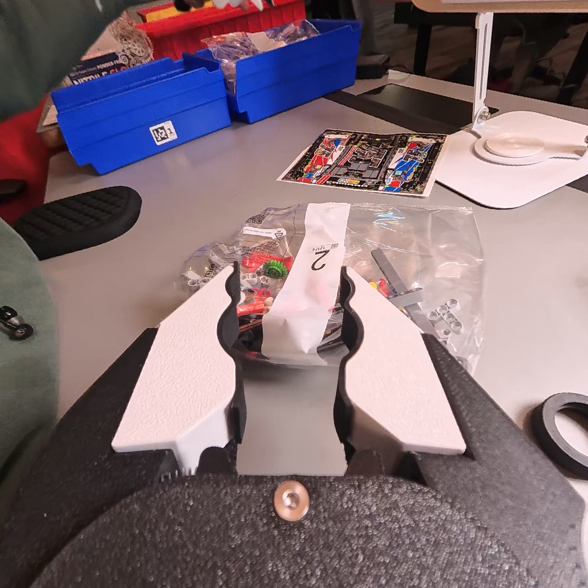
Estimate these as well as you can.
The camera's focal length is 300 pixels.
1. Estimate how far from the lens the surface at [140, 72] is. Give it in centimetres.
61.8 cm.
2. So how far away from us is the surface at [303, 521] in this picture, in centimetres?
4.7 cm.
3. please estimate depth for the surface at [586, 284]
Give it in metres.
0.235 m.
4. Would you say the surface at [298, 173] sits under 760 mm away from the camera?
Yes.
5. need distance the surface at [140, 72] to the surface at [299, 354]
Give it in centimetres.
74.9 cm.
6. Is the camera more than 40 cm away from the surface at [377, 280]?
No.
